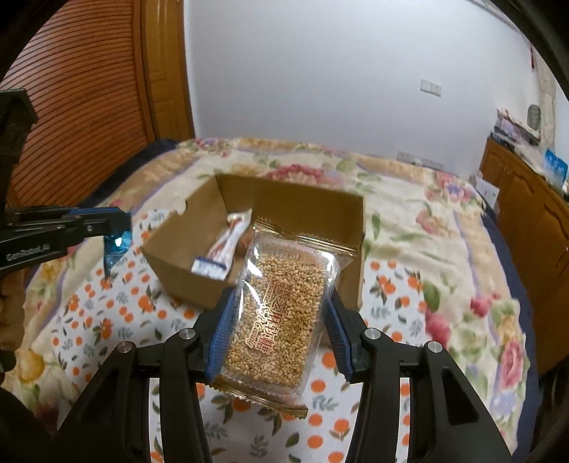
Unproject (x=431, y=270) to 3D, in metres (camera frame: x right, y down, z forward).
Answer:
(0.355, 0.080, 0.414)

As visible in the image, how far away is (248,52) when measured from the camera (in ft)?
4.080

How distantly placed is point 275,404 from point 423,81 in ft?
5.933

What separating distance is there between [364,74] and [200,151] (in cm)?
124.9

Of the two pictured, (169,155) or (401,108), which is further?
(401,108)

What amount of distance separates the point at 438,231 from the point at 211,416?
2.281ft

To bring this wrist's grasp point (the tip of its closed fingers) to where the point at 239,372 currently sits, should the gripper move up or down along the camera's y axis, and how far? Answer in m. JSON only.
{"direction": "down", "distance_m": 0.032}

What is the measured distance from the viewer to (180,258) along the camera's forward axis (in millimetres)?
367

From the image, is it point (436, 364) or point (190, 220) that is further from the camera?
point (190, 220)

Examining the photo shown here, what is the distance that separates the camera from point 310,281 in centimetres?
11.1

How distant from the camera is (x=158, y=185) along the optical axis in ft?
2.167

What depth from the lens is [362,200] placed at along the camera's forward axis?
14.52 inches

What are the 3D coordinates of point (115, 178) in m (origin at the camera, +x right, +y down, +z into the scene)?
(-0.606, -0.213, 0.630)

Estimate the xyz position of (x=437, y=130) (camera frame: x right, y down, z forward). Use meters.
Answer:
(1.205, -0.797, 1.191)

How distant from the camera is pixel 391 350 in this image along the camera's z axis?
0.064 metres

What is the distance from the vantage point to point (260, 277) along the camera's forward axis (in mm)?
114

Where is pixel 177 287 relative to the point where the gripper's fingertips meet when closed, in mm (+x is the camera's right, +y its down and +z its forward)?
(-161, 44, 186)

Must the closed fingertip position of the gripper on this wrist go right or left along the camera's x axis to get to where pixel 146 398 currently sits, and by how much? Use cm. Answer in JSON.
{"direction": "left", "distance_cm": 4.9}

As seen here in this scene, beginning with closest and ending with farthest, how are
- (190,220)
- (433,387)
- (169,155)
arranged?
1. (433,387)
2. (190,220)
3. (169,155)

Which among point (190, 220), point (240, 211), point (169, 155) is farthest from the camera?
point (169, 155)

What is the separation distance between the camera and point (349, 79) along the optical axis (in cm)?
121.4

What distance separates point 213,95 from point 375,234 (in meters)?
1.803

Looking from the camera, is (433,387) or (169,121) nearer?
(433,387)

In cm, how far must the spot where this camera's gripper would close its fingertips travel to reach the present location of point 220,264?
27.8

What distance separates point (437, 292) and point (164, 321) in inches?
21.04

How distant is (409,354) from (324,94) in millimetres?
1707

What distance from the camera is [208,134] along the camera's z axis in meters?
1.841
